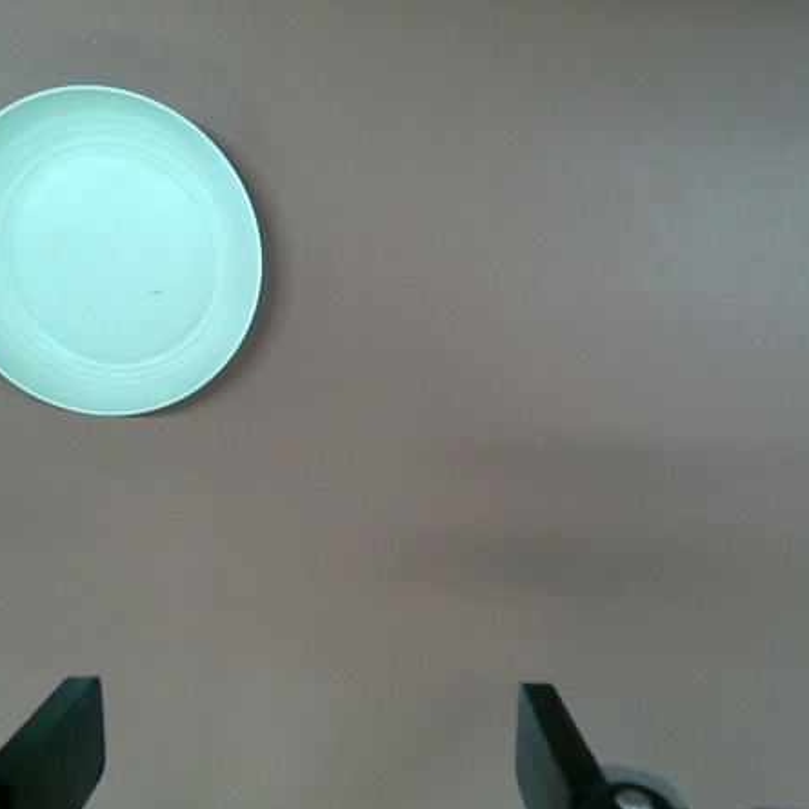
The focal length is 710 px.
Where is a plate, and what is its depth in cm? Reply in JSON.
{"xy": [100, 237], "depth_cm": 51.0}
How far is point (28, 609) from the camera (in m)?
0.581
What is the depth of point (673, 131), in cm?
51.6
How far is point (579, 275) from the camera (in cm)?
53.8
